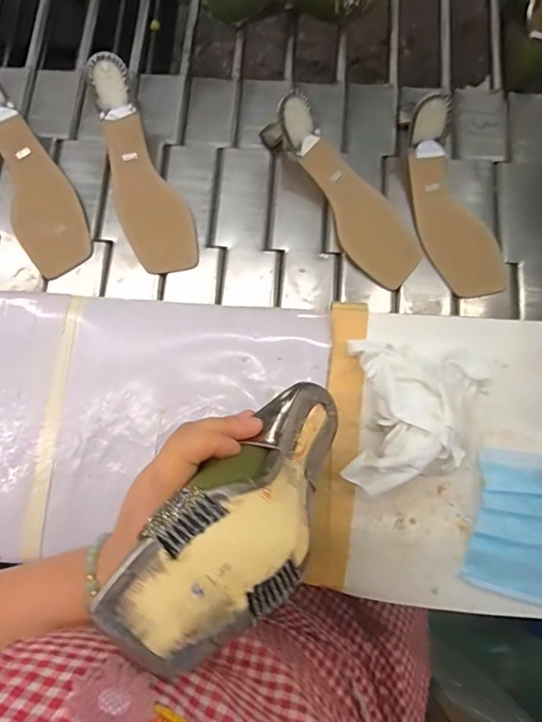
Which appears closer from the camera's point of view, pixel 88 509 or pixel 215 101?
pixel 88 509

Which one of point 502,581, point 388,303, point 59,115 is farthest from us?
point 59,115

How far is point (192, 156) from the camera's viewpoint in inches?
20.98

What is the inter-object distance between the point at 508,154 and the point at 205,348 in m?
0.43

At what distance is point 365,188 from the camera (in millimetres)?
502

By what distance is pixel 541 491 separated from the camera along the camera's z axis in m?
0.39

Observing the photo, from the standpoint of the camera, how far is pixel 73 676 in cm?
21.4

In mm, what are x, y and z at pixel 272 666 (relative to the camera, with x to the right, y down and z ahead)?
(1, 190, 281)

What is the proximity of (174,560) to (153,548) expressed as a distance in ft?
0.04

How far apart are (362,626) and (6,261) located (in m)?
0.56

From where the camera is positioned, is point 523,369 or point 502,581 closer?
point 502,581

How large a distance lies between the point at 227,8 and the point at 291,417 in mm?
510

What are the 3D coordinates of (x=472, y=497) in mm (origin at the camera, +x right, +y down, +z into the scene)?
(173, 118, 393)

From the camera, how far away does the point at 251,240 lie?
51.0 cm

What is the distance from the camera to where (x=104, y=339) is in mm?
438

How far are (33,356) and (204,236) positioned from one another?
21.8cm

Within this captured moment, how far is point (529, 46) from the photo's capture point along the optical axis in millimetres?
530

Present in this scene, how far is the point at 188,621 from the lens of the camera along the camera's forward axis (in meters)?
0.23

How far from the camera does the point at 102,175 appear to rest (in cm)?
52.6

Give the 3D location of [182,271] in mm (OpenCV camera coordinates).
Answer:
(-97, -98, 499)

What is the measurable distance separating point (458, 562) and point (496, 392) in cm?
15.3

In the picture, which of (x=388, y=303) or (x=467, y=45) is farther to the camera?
(x=467, y=45)

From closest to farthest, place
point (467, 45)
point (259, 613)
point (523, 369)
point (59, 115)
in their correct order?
point (259, 613) < point (523, 369) < point (59, 115) < point (467, 45)
